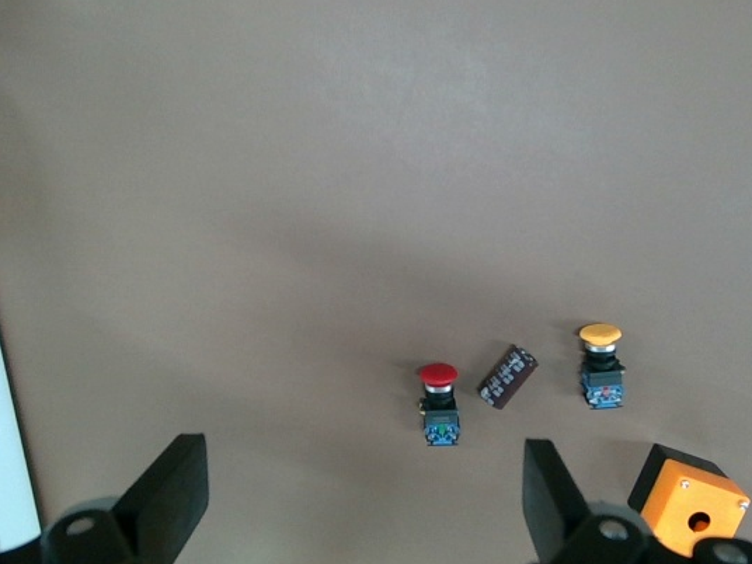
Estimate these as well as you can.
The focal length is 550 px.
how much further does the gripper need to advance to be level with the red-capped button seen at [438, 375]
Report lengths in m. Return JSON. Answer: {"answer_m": 0.369}
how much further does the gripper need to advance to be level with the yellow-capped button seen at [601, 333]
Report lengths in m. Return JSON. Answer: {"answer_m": 0.358}
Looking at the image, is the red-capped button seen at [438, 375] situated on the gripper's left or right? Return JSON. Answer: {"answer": "right"}
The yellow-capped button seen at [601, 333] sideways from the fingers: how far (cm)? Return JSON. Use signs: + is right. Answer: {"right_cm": 20.4}
